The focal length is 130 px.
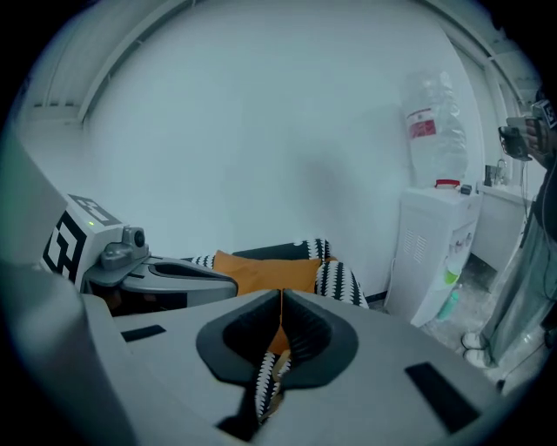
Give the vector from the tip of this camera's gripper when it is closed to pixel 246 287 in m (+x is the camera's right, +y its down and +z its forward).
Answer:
(-0.132, 0.210, 0.406)

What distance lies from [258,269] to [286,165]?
0.496 m

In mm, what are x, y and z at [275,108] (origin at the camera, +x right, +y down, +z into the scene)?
(-21, -558, 510)

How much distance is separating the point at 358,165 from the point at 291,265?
55.8 cm

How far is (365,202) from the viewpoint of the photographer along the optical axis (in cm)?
60.4

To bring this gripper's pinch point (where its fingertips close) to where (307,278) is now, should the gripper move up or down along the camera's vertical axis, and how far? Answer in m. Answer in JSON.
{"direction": "down", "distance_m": 0.142}

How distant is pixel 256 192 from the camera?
668 millimetres

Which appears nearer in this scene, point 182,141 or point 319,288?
point 319,288

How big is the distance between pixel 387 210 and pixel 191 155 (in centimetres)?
114.7

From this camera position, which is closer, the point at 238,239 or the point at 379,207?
the point at 379,207

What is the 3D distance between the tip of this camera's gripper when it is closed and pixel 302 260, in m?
0.423

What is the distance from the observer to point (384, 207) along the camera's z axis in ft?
1.946

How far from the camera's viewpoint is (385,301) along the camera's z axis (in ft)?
2.525

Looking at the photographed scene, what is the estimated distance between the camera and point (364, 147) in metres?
0.519

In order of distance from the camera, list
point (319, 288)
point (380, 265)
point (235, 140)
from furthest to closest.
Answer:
point (380, 265)
point (235, 140)
point (319, 288)

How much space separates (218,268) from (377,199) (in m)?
0.897

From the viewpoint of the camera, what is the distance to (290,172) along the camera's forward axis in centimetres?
61.3

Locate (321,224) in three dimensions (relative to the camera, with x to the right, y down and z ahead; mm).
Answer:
(220, -4, 679)

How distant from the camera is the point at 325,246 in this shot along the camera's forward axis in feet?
2.305

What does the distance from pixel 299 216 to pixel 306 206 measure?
0.216ft

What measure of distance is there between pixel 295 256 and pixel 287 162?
472 mm

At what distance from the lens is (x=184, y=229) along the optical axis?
0.813m

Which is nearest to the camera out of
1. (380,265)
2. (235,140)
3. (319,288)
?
(319,288)

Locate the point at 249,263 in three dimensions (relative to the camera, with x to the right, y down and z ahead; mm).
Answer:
(-141, 178, 588)

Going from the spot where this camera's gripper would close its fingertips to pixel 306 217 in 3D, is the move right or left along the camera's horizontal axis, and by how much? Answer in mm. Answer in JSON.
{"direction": "right", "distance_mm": 147}

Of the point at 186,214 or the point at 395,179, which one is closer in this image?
the point at 395,179

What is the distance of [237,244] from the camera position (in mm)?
787
